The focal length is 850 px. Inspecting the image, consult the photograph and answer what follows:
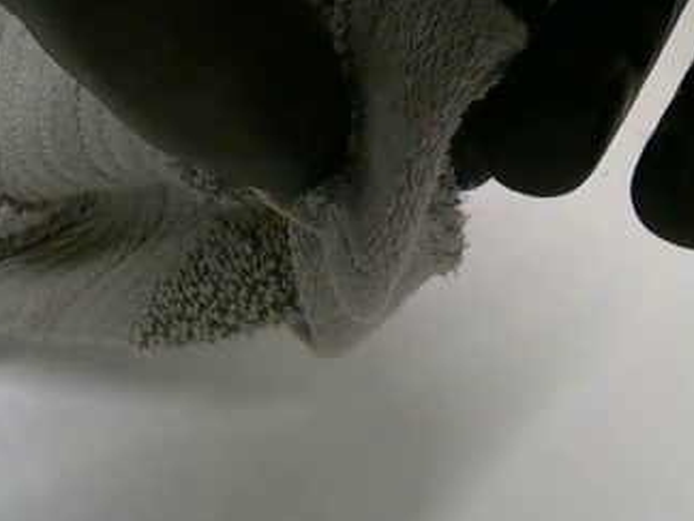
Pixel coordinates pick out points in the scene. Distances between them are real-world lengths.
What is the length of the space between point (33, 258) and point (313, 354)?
0.274ft

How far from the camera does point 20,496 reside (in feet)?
0.653

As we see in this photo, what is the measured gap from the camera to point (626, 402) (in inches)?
11.55

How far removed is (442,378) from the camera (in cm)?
26.6

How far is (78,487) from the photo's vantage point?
20.5 cm

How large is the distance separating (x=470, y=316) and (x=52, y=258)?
13.7 cm

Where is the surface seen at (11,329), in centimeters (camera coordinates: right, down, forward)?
(-8.0, 1.6, 21.1)

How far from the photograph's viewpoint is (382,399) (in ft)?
0.830

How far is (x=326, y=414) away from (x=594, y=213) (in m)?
0.158

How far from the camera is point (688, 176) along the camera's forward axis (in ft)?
0.346

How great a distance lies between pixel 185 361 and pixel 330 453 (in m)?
0.047

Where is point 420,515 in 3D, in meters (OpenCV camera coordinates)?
(0.021, 0.072, 0.238)

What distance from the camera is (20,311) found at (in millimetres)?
206

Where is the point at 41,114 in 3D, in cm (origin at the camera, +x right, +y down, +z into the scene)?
(-5.7, -2.7, 16.4)

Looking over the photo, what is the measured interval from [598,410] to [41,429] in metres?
0.178

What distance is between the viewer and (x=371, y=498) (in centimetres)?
23.4

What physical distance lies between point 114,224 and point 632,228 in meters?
0.225

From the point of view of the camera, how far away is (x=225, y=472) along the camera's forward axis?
22.1 cm
